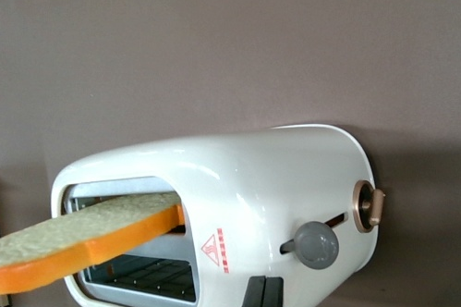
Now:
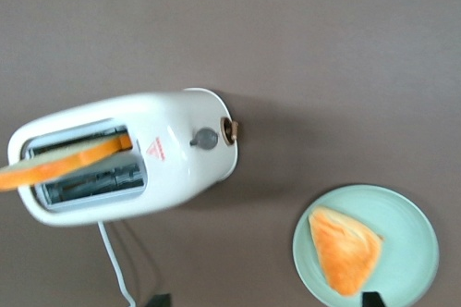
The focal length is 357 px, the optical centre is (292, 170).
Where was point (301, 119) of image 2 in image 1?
out of view
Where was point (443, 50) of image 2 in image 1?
out of view
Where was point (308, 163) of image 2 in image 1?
out of view
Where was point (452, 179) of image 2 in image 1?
out of view
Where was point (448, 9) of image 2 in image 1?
out of view
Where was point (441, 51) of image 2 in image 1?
out of view
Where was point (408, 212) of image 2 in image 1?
out of view
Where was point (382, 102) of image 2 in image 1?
out of view
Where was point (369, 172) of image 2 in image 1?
out of view
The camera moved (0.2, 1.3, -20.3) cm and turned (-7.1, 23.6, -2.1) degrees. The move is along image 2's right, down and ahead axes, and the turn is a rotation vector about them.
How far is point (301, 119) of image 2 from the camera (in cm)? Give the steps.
Match in image 1: out of view, so can't triangulate
Estimated depth ≈ 49.6 cm
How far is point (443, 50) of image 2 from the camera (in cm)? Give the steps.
Match in image 1: out of view, so can't triangulate
Estimated depth ≈ 44.8 cm
